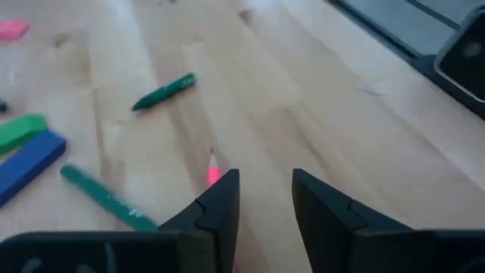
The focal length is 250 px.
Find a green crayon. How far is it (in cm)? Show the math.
Pixel: (186, 82)
Edge pixels: (132, 110), (194, 76)
Apparent span = √((194 − 132)² + (110 − 76)²) = 71 px
Real span ≈ 5.0 cm
Depth = focal length × real span ÷ apparent span = 250 × 5.0 ÷ 71 = 17.6 cm
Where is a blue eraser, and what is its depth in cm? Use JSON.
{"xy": [42, 150], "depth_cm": 14.7}
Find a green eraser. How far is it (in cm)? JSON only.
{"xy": [19, 130], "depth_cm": 15.9}
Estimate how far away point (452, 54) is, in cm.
15.6
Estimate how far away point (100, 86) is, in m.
0.19
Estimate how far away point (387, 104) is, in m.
0.17
